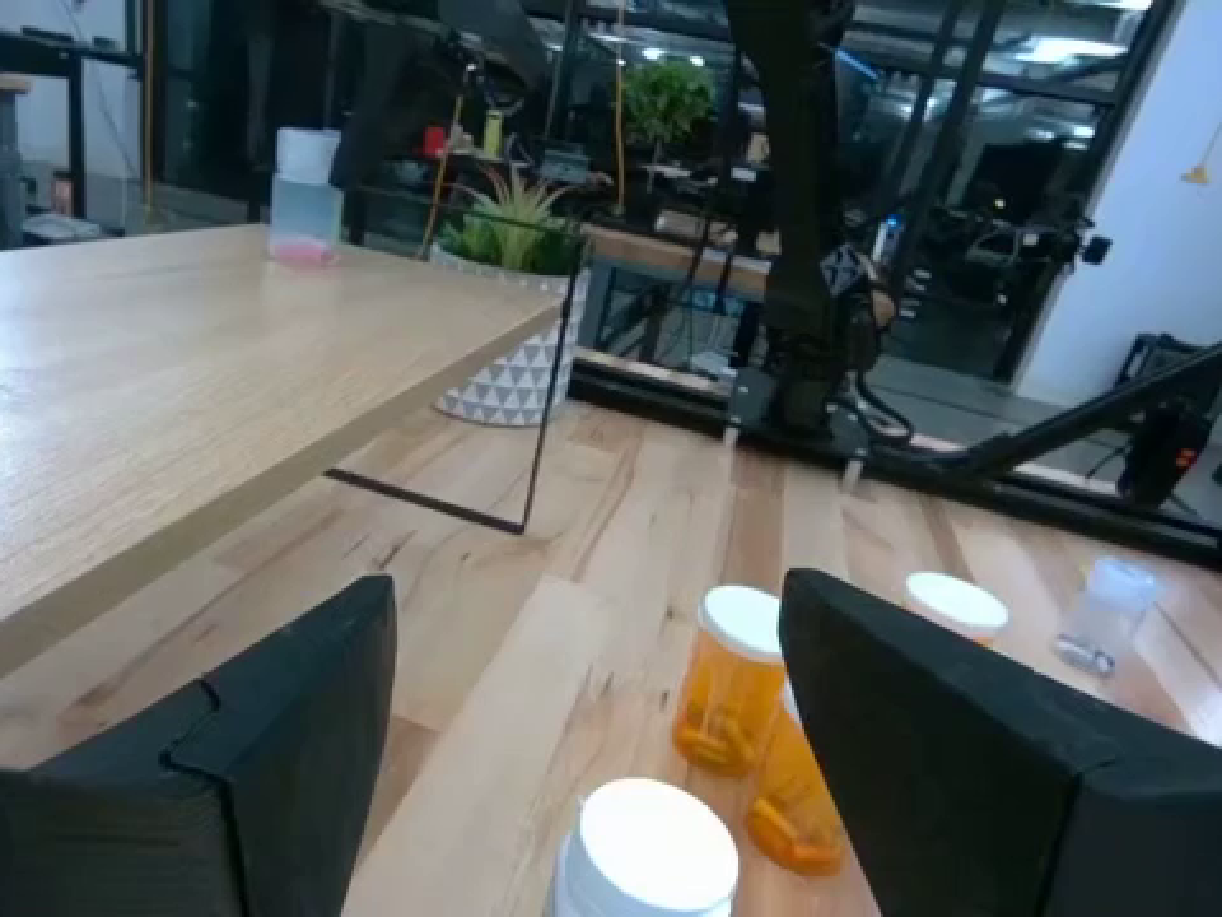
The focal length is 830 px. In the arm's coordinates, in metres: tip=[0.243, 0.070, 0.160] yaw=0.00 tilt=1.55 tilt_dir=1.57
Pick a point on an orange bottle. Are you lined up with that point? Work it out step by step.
Orange bottle: pixel (739, 673)
Going straight down, the gripper lands at: (544, 784)
Offset right in the picture ≈ 0.100 m
Offset up in the picture ≈ 0.176 m
Picture right, in the arm's axes = (cos(yaw), sin(yaw)) = (cos(0.00), sin(0.00)) = (1.000, 0.000)
Picture up, in the arm's axes = (-sin(yaw), cos(yaw)) = (0.000, 1.000)
Move = offset right × picture right + offset up × picture up = 0.100 × (1.000, 0.000) + 0.176 × (0.000, 1.000) = (0.100, 0.176) m
Goal = tip + move = (0.243, 0.070) + (0.100, 0.176) = (0.343, 0.246) m
Length of the move = √(0.100² + 0.176²) = 0.202 m
Lined up (within 0.02 m)? 0.202 ≥ 0.02, so no
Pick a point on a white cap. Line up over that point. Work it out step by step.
White cap: pixel (739, 615)
Going straight down, the gripper lands at: (544, 784)
Offset right in the picture ≈ 0.100 m
Offset up in the picture ≈ 0.194 m
Picture right, in the arm's axes = (cos(yaw), sin(yaw)) = (cos(0.00), sin(0.00)) = (1.000, 0.000)
Picture up, in the arm's axes = (-sin(yaw), cos(yaw)) = (0.000, 1.000)
Move = offset right × picture right + offset up × picture up = 0.100 × (1.000, 0.000) + 0.194 × (0.000, 1.000) = (0.100, 0.194) m
Goal = tip + move = (0.243, 0.070) + (0.100, 0.194) = (0.343, 0.264) m
Length of the move = √(0.100² + 0.194²) = 0.218 m
Lined up to begin with (within 0.02 m)? 0.218 ≥ 0.02, so no
